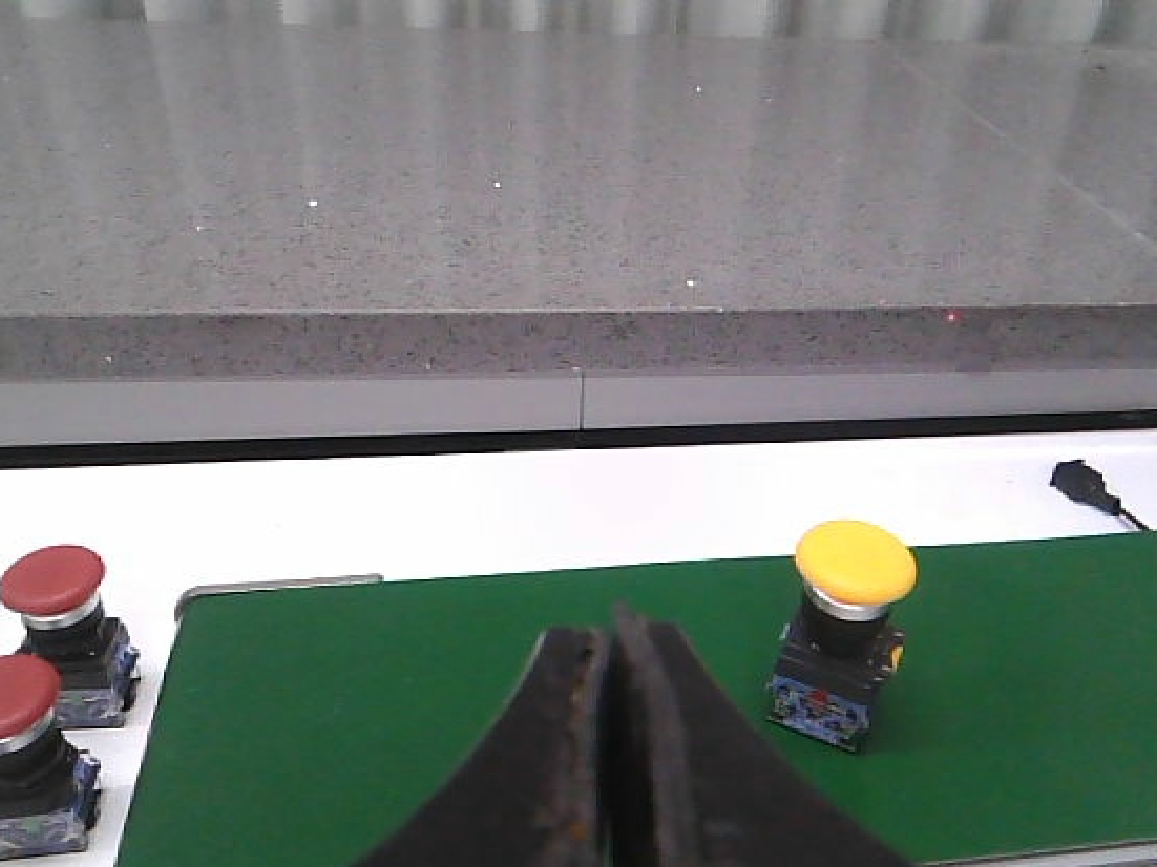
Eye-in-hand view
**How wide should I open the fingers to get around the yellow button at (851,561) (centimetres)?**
3.7 centimetres or so.

